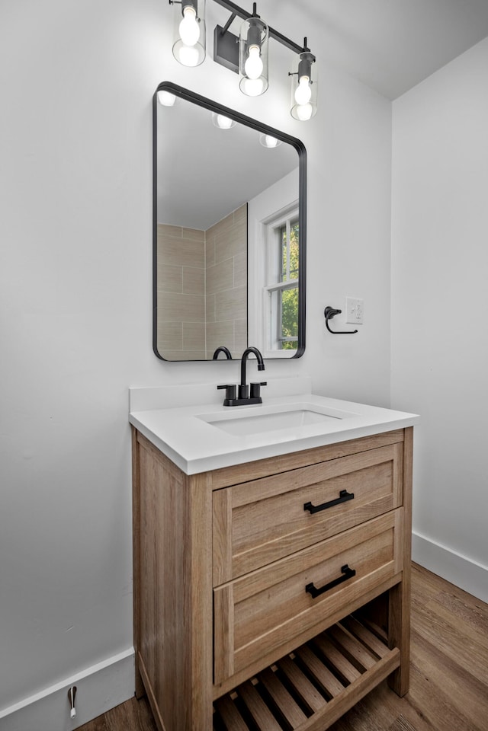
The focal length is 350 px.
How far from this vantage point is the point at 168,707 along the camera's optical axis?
849 mm

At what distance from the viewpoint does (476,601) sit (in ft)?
4.86

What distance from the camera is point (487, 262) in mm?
1487

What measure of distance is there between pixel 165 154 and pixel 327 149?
815 mm

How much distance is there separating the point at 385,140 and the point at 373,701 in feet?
7.78

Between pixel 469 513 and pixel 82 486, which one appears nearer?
pixel 82 486

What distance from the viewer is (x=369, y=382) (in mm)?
1769

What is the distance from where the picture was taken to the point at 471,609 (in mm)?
1438

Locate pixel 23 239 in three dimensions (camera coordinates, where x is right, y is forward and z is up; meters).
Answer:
(-0.60, 0.95, 0.35)

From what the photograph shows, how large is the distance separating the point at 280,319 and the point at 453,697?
1.37 meters

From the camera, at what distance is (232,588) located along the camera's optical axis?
73cm

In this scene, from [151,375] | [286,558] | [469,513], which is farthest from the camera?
[469,513]

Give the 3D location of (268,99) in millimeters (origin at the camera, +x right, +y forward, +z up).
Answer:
(99, 1382, 1066)

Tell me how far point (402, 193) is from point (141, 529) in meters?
1.96

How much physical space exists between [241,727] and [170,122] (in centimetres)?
178

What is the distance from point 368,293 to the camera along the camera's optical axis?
176cm

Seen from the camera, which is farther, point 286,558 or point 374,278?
point 374,278

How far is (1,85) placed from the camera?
3.00 feet

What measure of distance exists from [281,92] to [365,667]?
2058 mm

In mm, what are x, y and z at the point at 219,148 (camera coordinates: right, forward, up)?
(-91, 1273, 799)

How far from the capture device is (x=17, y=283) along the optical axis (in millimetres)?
945

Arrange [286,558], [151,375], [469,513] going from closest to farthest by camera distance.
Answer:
1. [286,558]
2. [151,375]
3. [469,513]

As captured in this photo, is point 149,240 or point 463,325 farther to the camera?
point 463,325
